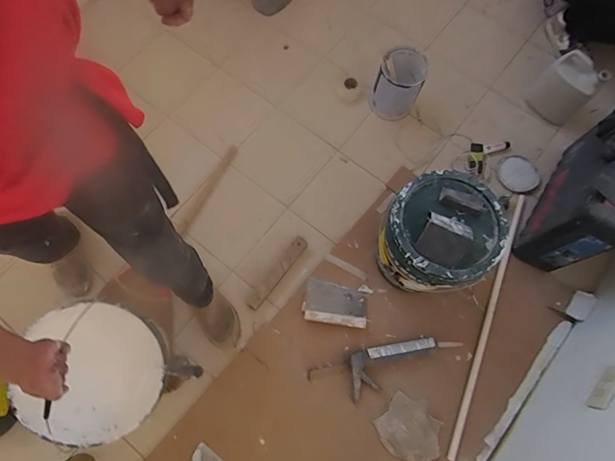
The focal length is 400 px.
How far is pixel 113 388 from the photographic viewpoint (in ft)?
2.807

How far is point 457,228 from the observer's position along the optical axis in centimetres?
108.4

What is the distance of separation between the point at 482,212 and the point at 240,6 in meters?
1.407

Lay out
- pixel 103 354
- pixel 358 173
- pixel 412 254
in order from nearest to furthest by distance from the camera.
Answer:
pixel 103 354 → pixel 412 254 → pixel 358 173

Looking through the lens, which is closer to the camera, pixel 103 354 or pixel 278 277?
pixel 103 354

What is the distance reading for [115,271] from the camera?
1.445 m

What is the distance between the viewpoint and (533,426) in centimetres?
138.1

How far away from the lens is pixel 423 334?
1.341 metres

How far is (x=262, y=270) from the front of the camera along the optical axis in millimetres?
1454

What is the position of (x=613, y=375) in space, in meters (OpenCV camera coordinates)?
(0.756, 0.361, 1.031)

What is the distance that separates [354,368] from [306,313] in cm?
23.5

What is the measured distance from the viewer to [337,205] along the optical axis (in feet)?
5.106

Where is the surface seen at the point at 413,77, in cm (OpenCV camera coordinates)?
(41.5, -60.7, 164.8)

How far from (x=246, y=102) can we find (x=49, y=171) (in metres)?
1.296

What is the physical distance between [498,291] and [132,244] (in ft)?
4.186

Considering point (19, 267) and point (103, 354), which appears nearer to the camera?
point (103, 354)

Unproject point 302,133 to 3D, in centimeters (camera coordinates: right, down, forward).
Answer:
(-2.2, -40.0, 167.8)

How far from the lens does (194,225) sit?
1.468m

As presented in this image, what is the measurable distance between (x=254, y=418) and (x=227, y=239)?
62.6 centimetres

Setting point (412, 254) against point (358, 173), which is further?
point (358, 173)

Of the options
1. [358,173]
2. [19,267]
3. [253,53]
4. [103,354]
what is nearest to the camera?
[103,354]

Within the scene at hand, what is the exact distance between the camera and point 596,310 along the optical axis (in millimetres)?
1400

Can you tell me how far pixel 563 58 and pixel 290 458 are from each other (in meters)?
1.835
